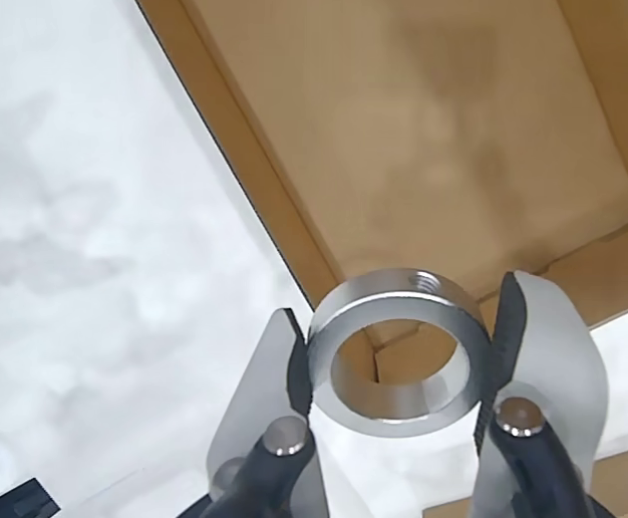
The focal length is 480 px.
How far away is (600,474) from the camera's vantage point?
0.964 ft

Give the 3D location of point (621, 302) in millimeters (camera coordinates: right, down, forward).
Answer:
(167, 25, 236)

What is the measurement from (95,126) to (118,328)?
0.141 metres

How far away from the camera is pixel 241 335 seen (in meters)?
0.359

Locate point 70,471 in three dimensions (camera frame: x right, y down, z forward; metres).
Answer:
(-0.191, 0.170, 0.410)

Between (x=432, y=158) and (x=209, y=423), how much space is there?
0.253 meters

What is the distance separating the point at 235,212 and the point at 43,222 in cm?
14.0

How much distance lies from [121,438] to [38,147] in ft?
0.720

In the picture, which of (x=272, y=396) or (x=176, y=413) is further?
(x=176, y=413)

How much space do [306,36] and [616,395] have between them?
1.041 feet

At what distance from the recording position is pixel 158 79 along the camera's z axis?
0.342 metres

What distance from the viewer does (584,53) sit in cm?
26.7

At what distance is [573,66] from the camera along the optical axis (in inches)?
10.76

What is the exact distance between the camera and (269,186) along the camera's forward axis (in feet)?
1.018

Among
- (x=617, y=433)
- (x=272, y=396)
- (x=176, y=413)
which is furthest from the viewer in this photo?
(x=176, y=413)

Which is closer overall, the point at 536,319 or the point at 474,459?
the point at 536,319

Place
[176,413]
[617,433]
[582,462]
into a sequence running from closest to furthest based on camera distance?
[582,462], [617,433], [176,413]

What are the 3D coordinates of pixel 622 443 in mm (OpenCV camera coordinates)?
(217, 135, 300)

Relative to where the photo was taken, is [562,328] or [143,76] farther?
[143,76]

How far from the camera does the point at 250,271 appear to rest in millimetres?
349

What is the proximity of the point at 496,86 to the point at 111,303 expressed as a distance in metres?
0.305

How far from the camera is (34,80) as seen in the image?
1.192 ft

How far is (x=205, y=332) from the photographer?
1.197 ft
